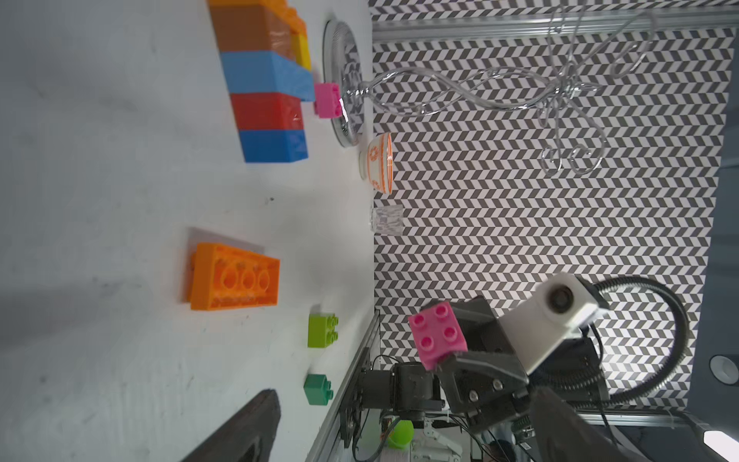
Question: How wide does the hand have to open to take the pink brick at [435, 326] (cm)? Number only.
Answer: 3.1

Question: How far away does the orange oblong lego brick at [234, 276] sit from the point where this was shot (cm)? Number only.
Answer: 15.0

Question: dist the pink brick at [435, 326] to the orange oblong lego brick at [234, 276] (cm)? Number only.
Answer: 12.7

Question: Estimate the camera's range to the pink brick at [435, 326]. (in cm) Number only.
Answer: 17.2

